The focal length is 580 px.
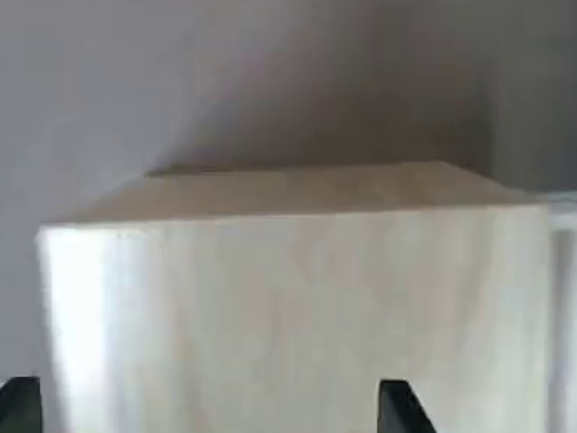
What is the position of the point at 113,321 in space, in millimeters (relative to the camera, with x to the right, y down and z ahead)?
(-99, 59, 317)

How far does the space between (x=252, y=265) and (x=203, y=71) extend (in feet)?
0.765

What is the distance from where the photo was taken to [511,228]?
0.299 m

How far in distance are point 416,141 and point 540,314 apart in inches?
8.46

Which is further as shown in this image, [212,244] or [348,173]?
[348,173]

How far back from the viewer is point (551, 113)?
48.2 cm

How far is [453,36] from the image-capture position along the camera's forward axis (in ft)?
1.550

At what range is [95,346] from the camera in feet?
1.049

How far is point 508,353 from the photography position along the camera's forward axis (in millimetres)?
312

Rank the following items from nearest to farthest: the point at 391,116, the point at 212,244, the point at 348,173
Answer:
the point at 212,244 < the point at 348,173 < the point at 391,116

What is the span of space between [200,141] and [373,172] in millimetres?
150

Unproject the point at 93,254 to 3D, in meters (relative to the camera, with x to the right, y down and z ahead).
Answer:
(-0.107, 0.021, 0.309)

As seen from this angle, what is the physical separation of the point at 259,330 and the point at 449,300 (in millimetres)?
101

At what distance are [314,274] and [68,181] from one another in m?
0.290

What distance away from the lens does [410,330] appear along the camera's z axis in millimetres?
312

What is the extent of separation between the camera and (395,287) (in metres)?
0.308

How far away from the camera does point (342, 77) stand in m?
0.480

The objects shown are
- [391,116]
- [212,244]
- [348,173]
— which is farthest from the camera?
[391,116]

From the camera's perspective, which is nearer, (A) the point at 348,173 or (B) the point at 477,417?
(B) the point at 477,417

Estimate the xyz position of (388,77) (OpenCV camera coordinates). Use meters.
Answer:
(0.082, -0.115, 0.479)

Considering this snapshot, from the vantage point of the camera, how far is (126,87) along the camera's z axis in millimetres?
484

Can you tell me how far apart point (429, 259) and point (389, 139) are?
0.204 metres

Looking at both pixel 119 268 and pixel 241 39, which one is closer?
pixel 119 268
